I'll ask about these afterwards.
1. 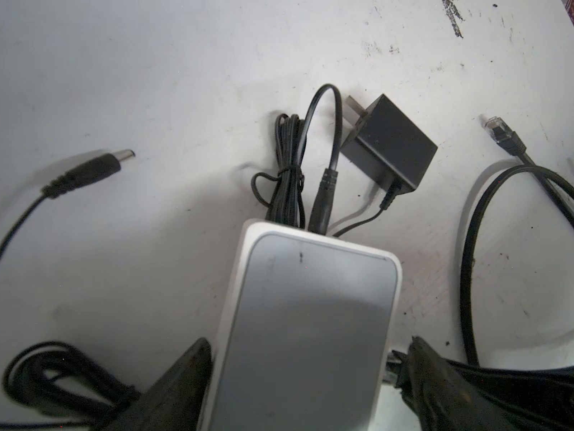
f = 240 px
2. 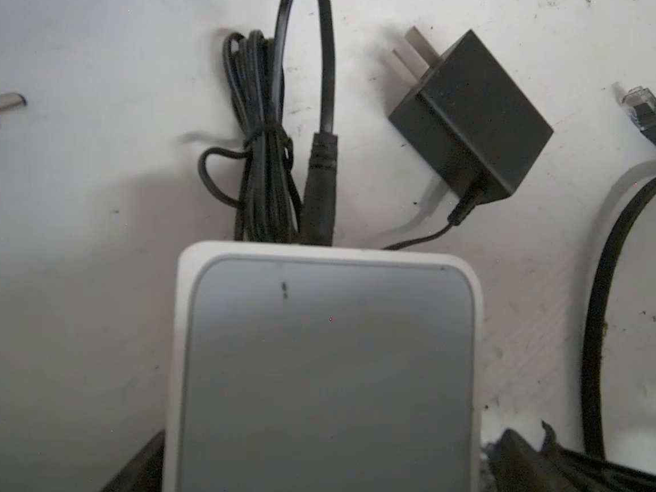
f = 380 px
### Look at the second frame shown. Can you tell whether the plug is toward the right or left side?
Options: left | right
right

